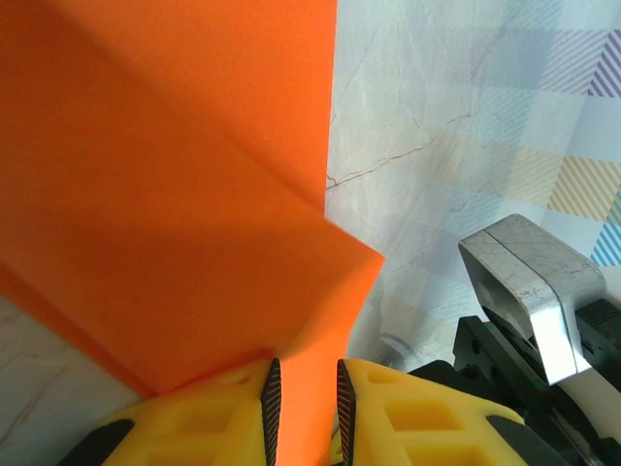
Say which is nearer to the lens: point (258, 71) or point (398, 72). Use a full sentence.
Out of point (258, 71) and point (398, 72), closest to the camera is point (258, 71).
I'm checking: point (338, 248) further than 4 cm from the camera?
yes
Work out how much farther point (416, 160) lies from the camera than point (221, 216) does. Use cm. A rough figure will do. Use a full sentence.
Taking point (221, 216) as the reference, point (416, 160) is farther away by 7 cm.
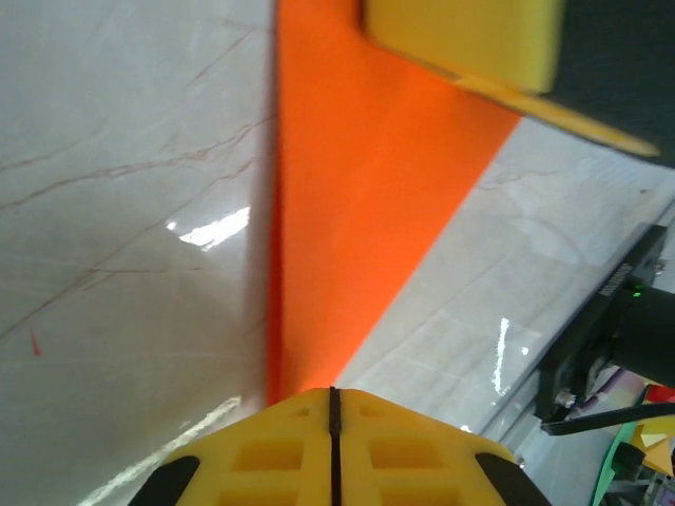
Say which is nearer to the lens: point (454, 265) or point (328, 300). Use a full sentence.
Out of point (454, 265) and point (328, 300), closest to the camera is point (328, 300).
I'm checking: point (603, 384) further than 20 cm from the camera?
yes
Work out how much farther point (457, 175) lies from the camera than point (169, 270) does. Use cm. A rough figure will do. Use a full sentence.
Taking point (169, 270) as the reference, point (457, 175) is farther away by 5 cm.
